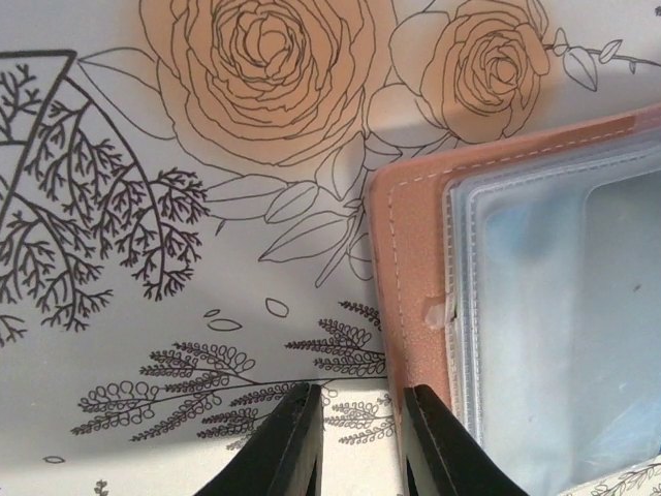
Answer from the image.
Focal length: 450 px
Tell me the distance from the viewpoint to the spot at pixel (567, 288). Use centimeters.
9.7
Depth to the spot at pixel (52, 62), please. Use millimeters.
64
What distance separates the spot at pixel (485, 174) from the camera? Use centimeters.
8.6
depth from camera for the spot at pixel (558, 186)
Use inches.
3.5
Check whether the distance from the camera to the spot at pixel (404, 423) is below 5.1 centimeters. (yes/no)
No
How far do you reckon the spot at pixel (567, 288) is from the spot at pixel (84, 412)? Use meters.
0.101
